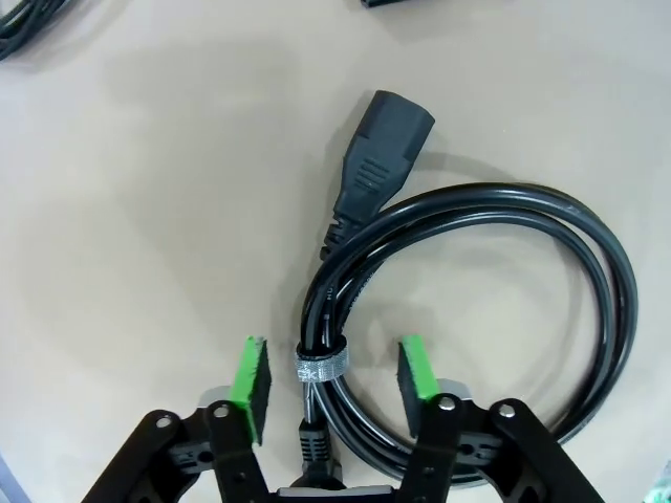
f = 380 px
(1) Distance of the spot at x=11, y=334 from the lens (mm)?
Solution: 178 mm.
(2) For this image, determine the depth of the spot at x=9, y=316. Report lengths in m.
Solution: 0.173 m.
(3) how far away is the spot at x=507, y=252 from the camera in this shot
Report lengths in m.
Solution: 0.140 m.
